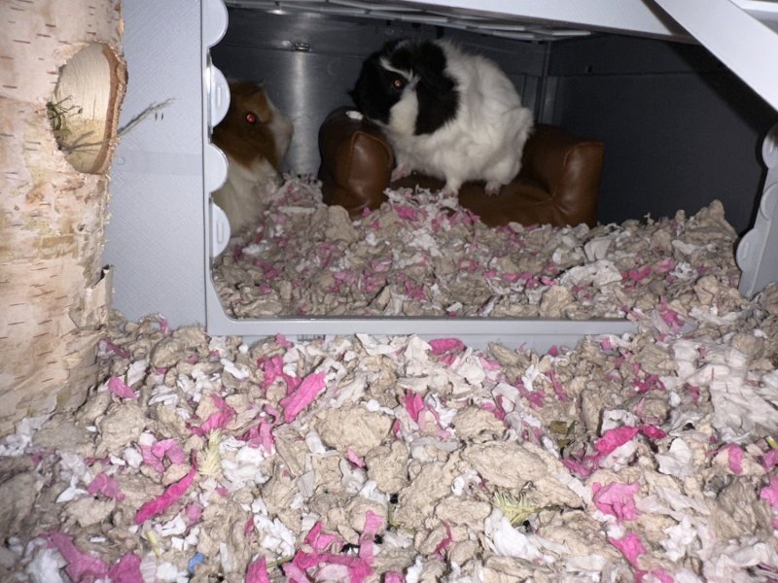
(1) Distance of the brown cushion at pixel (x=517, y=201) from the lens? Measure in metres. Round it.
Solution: 0.81 metres.
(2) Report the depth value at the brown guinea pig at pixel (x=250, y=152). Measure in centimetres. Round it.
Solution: 80 centimetres.
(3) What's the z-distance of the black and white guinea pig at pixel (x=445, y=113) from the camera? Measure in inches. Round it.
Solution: 31 inches.
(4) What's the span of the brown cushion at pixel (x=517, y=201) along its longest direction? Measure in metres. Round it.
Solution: 0.30 metres.
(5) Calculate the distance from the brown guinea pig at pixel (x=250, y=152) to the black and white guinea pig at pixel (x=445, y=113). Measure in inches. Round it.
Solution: 9 inches.
